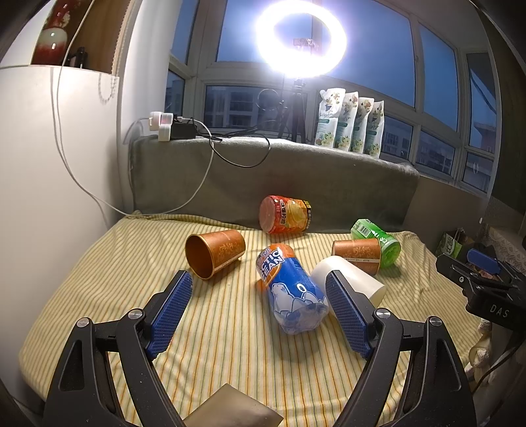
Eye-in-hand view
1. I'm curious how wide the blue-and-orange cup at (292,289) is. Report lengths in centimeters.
Around 5.7 cm
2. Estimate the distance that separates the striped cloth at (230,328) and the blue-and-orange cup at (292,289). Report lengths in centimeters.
Around 9.2 cm
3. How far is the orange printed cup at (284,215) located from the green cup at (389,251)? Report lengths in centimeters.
Around 22.8 cm
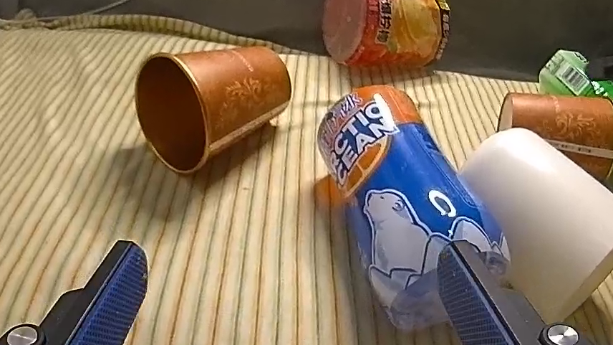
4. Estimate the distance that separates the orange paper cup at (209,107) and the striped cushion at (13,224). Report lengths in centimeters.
Around 13.1 cm
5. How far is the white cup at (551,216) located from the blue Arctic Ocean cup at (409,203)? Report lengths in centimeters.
Around 7.3 cm
